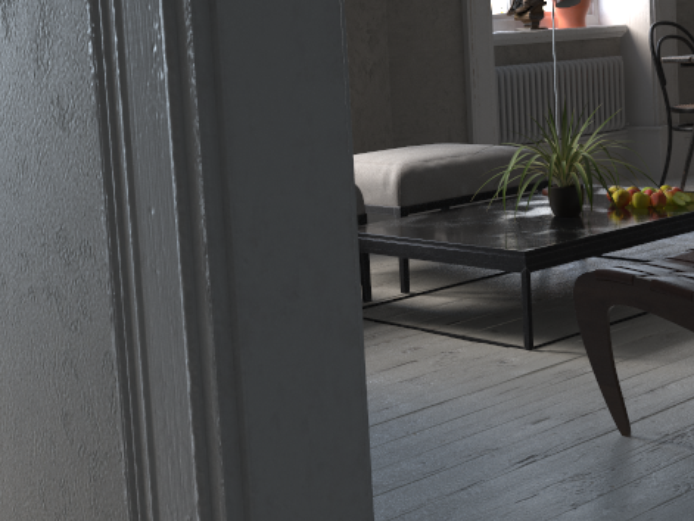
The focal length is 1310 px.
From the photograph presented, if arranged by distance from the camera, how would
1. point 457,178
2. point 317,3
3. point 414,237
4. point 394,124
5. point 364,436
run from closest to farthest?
point 317,3
point 364,436
point 414,237
point 457,178
point 394,124

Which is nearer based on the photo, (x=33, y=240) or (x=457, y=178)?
(x=33, y=240)

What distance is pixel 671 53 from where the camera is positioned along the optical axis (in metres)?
7.48

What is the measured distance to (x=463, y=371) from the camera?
3.63 metres

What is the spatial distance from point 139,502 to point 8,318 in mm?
385

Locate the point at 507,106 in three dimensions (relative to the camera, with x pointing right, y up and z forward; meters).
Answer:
(0.84, 0.81, 6.81)

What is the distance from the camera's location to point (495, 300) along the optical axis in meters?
4.52

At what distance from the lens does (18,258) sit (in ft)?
5.71

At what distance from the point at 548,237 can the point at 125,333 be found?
2626mm

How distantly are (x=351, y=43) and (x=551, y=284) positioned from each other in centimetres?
155

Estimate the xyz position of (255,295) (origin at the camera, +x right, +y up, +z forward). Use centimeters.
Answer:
(-10, -4, 140)

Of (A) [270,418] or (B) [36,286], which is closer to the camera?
(A) [270,418]

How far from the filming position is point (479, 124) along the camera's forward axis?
6462 mm

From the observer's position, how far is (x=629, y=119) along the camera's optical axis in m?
7.59

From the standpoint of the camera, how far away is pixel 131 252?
1474 mm

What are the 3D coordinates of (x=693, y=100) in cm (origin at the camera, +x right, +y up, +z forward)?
(207, 96, 773)

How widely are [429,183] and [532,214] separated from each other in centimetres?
45

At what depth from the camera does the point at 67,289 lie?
5.42 ft

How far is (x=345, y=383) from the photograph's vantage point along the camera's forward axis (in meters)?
1.50

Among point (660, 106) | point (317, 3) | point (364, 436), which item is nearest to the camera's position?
point (317, 3)

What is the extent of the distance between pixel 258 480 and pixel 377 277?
3647mm

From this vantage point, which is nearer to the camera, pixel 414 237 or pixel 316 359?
pixel 316 359

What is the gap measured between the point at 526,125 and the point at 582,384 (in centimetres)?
366
